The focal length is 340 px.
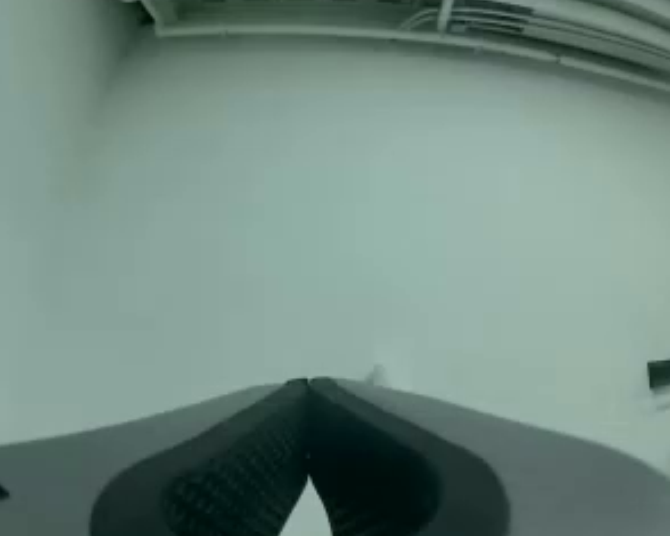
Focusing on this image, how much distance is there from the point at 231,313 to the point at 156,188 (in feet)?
1.849

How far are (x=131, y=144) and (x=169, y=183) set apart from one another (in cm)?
29.2

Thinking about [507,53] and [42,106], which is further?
[507,53]

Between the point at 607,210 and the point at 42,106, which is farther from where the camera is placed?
the point at 607,210

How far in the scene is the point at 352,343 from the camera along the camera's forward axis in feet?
3.469

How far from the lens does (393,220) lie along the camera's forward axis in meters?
1.180

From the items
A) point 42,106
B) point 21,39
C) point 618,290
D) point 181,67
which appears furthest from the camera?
point 181,67

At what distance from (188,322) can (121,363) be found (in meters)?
0.258

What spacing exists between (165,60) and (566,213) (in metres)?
1.930

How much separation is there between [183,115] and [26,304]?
38.53 inches

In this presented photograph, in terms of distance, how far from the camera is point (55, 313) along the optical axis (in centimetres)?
100.0

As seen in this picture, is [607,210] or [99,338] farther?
[607,210]

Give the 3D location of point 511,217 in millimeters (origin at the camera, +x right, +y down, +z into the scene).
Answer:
(663, -170, 1215)

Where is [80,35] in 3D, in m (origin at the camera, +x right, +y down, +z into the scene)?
(-1.077, -0.949, 1.009)

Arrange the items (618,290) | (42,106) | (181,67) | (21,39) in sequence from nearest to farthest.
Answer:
(21,39)
(42,106)
(618,290)
(181,67)

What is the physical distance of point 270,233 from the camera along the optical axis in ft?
3.731

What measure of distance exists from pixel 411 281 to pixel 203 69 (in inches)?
51.03

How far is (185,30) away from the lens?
1298 mm

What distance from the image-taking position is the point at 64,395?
0.932 metres

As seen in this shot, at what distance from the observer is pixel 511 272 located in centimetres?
115.4

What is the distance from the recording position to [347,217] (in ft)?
3.845

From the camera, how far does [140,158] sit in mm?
1187

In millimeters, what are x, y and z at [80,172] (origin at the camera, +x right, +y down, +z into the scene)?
(-1045, -361, 1154)
